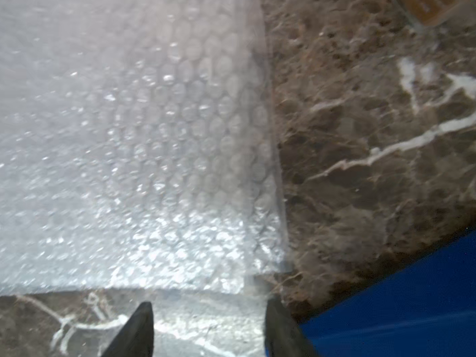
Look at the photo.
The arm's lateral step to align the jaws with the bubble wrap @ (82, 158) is 8.1 centimeters left.
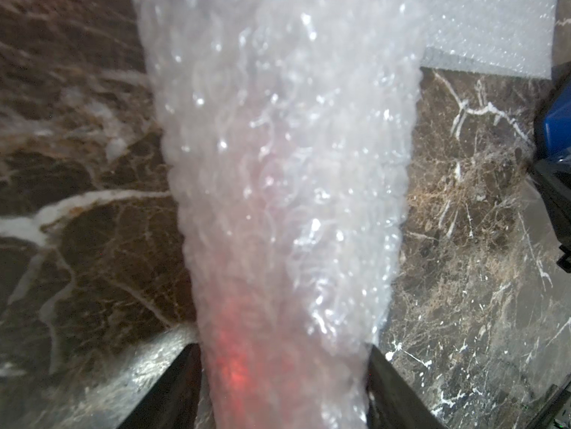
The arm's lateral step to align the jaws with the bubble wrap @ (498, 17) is 17.8 centimeters right.
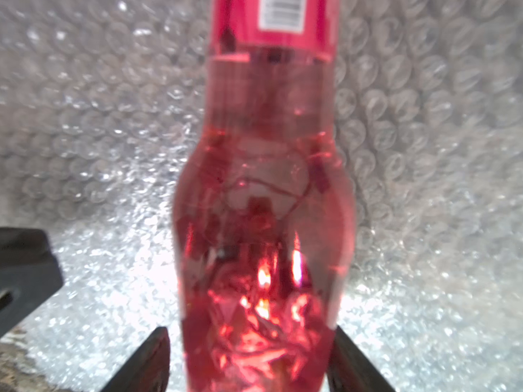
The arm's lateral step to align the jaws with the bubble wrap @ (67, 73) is 7.4 centimeters left.
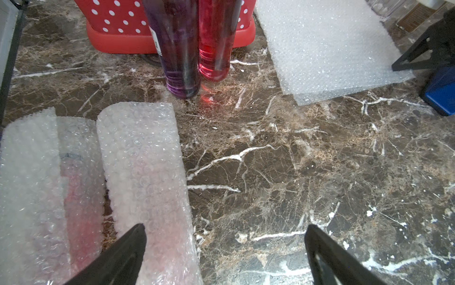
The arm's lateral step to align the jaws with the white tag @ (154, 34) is 7.4 centimeters left.
